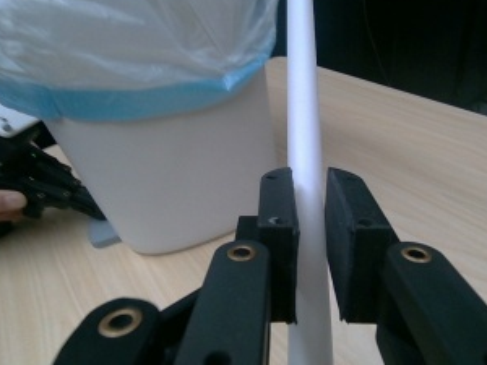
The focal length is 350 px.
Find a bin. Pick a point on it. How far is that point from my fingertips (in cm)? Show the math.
Where the fingertips would meet: at (301, 190), depth ~ 11.2 cm
Bin: at (164, 177), depth ~ 29.0 cm
Ahead = object depth - fingertip depth = 29.0 - 11.2 = 17.8 cm
Right of the fingertips ~ -9.8 cm
Down from the fingertips ~ 0.0 cm
Total distance = sqrt(ahead**2 + right**2 + down**2) = sqrt(17.8**2 + (-9.8)**2 + 0.0**2) = 20.3 cm
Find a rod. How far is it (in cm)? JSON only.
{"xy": [304, 138], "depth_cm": 11.4}
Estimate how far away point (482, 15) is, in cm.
132.4
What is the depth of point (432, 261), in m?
0.07
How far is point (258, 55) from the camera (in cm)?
26.8
